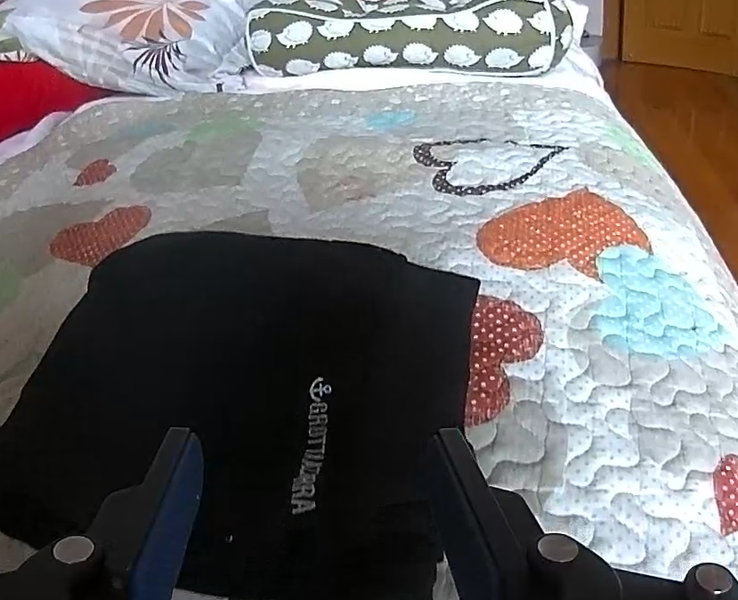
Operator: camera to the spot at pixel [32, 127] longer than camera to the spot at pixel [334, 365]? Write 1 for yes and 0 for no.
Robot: 1
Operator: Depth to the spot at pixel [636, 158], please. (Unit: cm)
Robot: Maybe 44.7 centimeters.
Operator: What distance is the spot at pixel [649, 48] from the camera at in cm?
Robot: Depth: 231.2 centimeters.
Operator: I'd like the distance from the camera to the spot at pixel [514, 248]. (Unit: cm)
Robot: The spot at pixel [514, 248] sits about 32.6 centimeters away.
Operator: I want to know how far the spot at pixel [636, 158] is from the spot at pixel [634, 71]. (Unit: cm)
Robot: About 229.0 centimeters.
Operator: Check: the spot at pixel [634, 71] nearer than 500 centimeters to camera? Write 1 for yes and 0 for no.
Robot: 1
